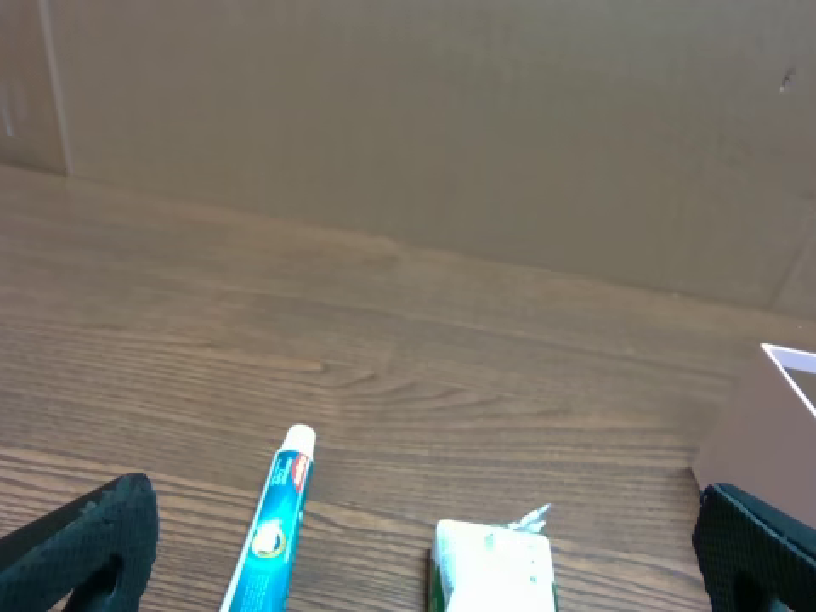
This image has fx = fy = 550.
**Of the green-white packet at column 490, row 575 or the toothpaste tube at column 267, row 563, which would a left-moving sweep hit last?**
the toothpaste tube

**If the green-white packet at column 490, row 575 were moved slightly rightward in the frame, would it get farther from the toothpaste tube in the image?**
yes

